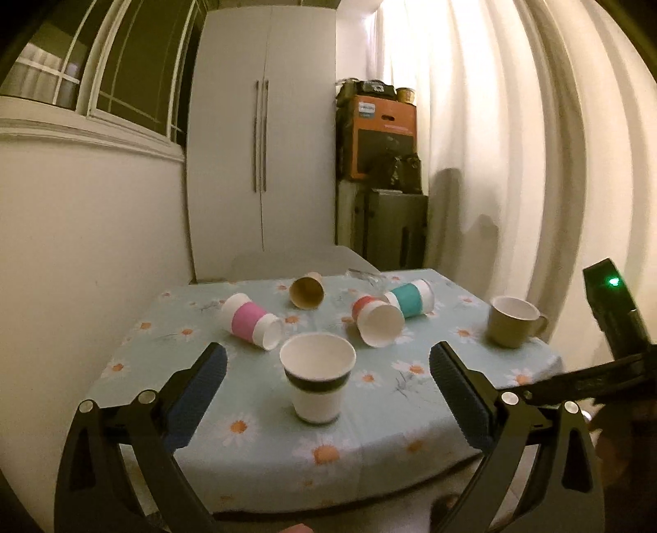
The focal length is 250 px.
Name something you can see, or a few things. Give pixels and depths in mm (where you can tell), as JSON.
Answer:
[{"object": "teal-banded cup", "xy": [412, 298], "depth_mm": 453}, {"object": "olive mug", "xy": [511, 322], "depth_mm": 339}, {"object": "pink-banded cup", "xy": [252, 322], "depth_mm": 369}, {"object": "brown cup", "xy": [307, 290], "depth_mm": 526}, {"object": "black band", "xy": [317, 385]}, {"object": "daisy tablecloth", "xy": [410, 414], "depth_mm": 260}]

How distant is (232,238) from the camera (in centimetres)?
161.0

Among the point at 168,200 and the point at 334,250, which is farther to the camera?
the point at 168,200

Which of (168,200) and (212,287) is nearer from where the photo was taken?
(212,287)

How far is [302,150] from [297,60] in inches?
27.61

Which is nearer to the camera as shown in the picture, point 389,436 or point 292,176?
point 389,436

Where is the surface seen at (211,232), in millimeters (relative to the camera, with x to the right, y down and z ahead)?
(-802, -284, 1564)

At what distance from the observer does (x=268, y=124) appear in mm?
1409

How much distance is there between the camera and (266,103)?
135.0 cm

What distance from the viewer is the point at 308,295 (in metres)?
0.53

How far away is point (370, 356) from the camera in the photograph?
37.3 centimetres

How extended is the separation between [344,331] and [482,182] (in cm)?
98.6

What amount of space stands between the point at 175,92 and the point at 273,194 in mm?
1000

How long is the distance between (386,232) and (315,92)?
1.09 m

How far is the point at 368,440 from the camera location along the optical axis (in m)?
0.23

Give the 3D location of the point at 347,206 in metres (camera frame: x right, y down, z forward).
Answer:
(0.107, -0.434, 1.583)

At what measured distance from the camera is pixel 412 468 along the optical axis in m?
0.25

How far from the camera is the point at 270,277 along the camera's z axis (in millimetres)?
779
